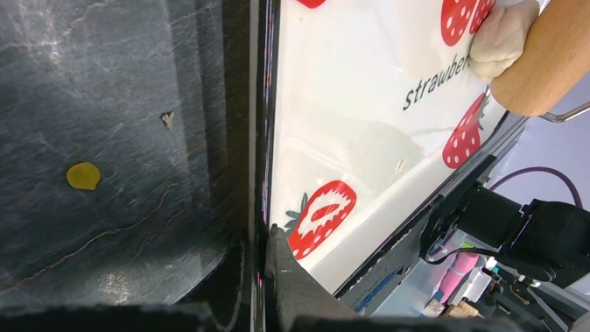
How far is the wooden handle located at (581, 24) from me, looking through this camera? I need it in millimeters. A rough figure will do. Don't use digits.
Two hundred two millimetres.

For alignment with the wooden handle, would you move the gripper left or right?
Right.

